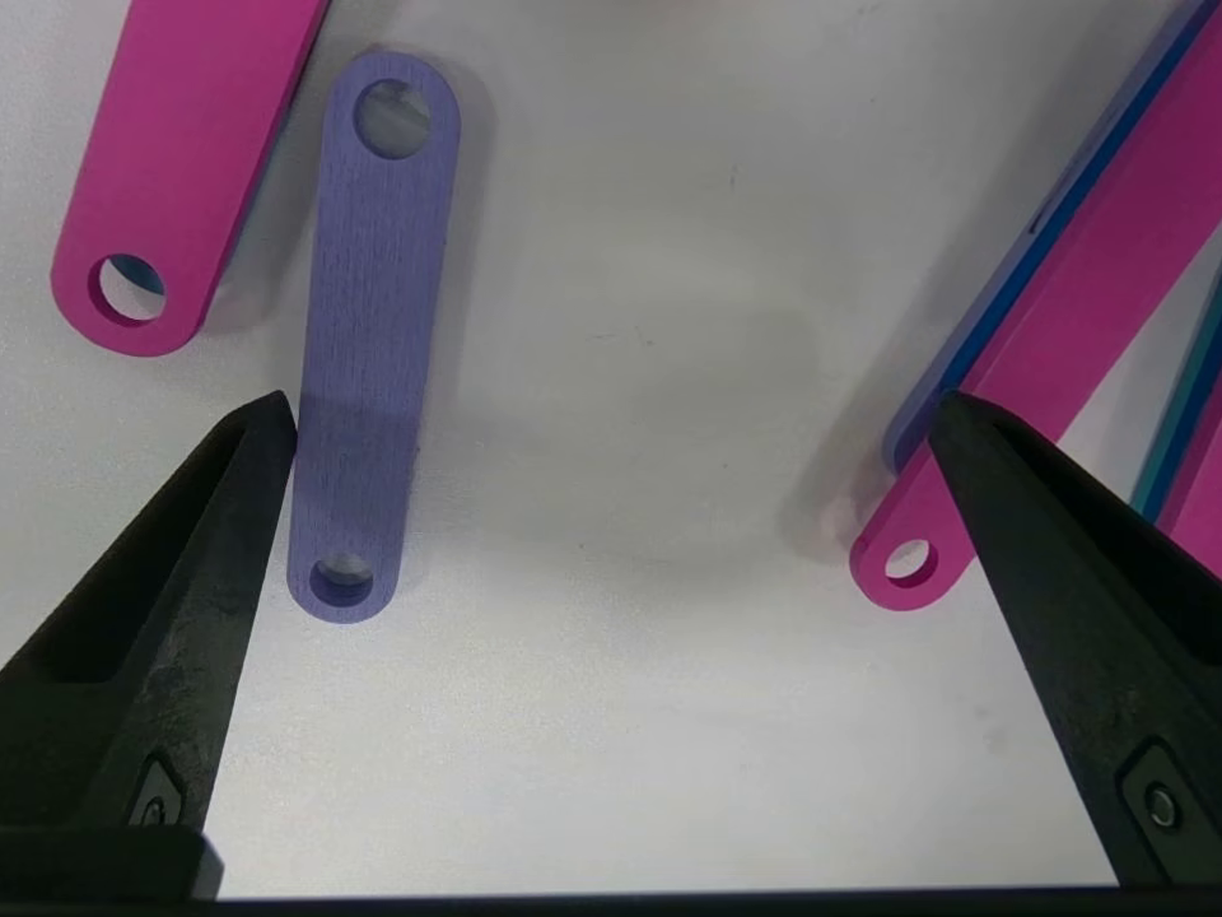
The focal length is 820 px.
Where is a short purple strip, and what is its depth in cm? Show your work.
Location: (368, 344)
Edge pixels: (333, 621), (401, 52)
Size in pixels = sqrt((401 - 333)^2 + (621 - 52)^2) = 573 px
Physical size ≈ 8.7 cm
Depth = focal length * physical size / size in pixels = 820 * 8.7 / 573 = 12.5 cm
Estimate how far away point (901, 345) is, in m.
0.137
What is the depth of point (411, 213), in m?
0.115
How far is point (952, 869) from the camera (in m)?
0.187
